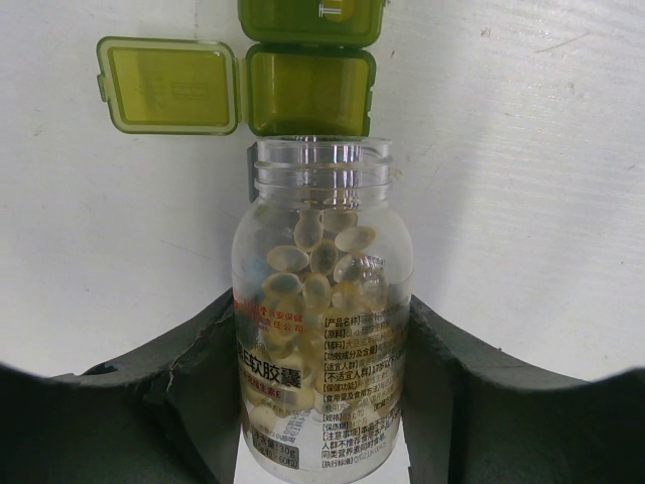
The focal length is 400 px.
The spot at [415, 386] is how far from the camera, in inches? Maybe 4.2 in.
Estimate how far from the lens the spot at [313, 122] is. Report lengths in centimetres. The camera is 12.8 cm from the spot at [313, 122].
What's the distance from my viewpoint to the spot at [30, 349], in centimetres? That's 23.7 cm.
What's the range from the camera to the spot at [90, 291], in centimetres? It's 20.6 cm away.
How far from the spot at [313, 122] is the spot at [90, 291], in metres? About 0.157 m, straight-line.
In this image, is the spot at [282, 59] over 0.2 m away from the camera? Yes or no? no
